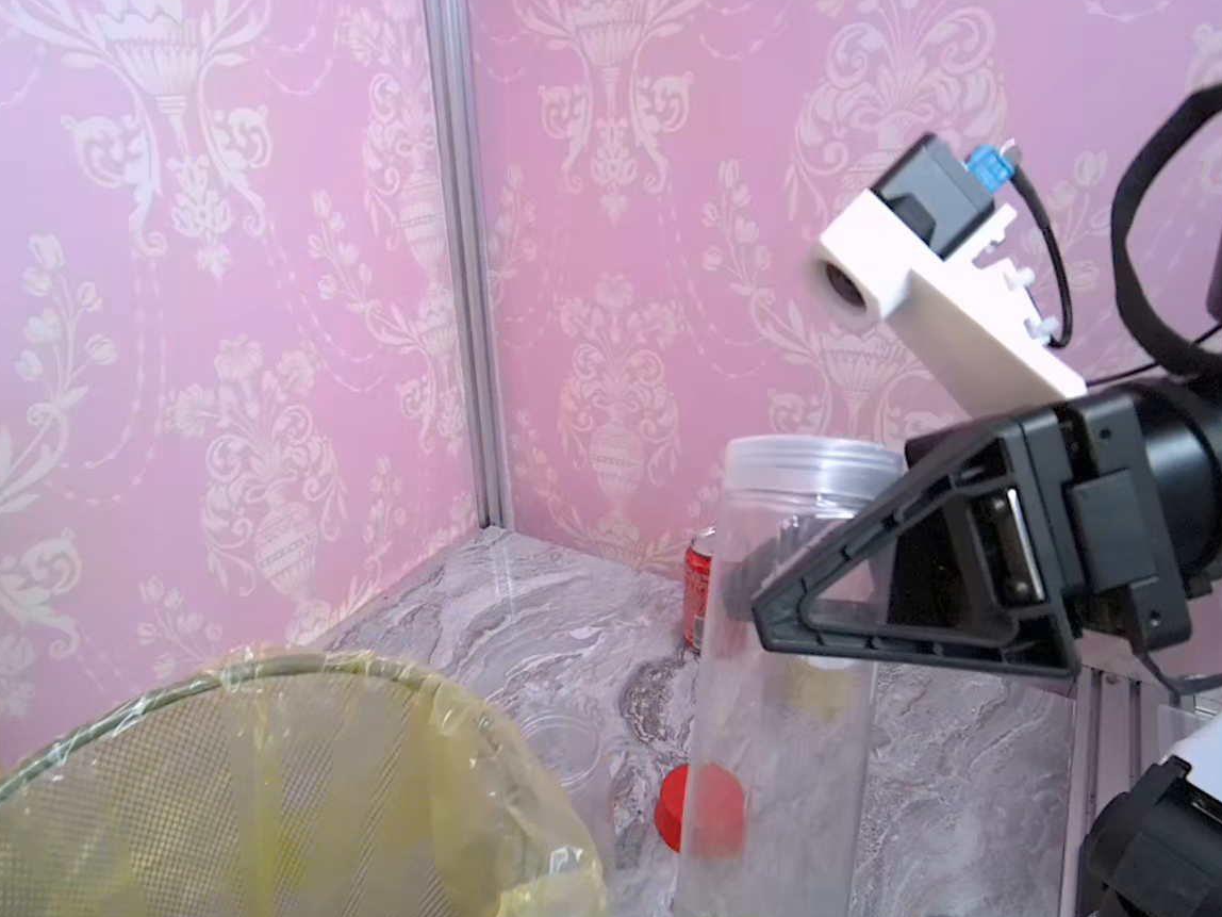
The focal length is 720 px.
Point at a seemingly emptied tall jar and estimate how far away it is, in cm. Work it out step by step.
Pixel: (780, 727)
Opposite edges: (694, 741), (866, 762)
Span in pixels = √((866 - 694)² + (762 - 741)²) = 173 px
Actual span ≈ 5.3 cm
Distance from the camera = focal length × actual span / span in pixels = 720 × 5.3 / 173 = 22.1 cm
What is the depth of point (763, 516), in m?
0.216
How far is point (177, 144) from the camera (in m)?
0.603
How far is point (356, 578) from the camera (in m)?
0.881
